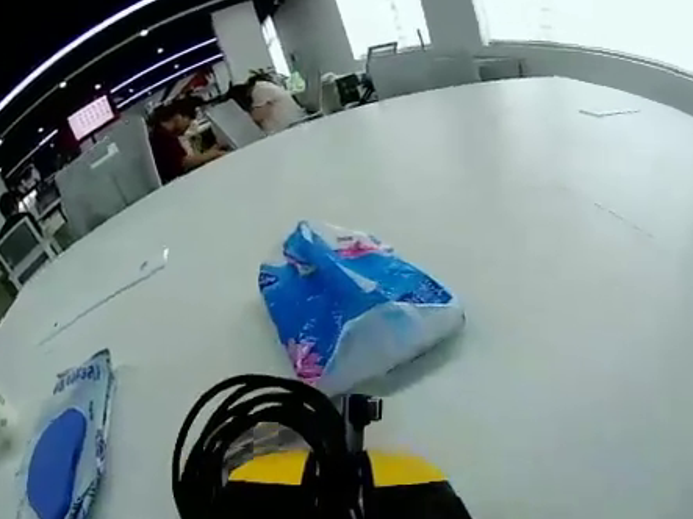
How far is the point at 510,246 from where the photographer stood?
10.06 inches

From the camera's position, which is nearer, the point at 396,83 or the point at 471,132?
the point at 471,132

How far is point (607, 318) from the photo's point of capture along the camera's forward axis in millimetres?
170

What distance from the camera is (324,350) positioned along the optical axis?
0.563 ft

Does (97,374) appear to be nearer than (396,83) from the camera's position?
Yes

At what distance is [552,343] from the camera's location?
171 mm

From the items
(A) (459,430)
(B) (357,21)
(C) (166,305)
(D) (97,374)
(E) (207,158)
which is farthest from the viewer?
(B) (357,21)

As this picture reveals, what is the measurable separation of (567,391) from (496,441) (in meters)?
0.05

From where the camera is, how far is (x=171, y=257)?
0.41 metres

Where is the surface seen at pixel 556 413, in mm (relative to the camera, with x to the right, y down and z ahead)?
(113, 77, 135)

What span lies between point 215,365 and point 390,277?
144 millimetres

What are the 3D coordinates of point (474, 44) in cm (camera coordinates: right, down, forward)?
(99.3, -170.1, 202.8)

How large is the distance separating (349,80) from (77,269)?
8.646 ft

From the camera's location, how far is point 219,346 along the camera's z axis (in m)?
0.24

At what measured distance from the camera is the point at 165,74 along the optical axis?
4424 mm

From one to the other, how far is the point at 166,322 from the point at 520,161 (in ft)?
1.53

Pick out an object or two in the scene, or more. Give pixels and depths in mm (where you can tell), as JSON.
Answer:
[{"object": "strip", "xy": [125, 289], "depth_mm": 381}, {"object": "coiled black cable", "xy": [249, 438]}]

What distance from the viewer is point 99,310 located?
0.36m
